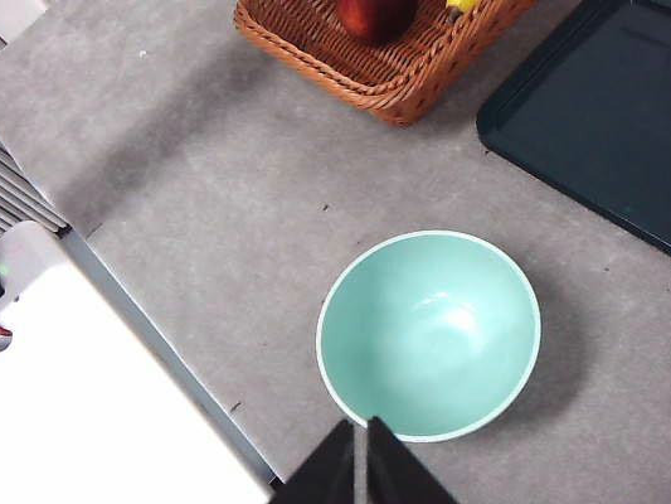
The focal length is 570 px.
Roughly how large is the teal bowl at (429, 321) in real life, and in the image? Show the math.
Physical span ≈ 12.2 cm
Opposite edges: (316, 336), (539, 336)
Span in pixels = 539 - 316 = 223 px
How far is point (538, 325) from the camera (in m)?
0.301
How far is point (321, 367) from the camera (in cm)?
32.0
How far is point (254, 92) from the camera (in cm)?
49.6
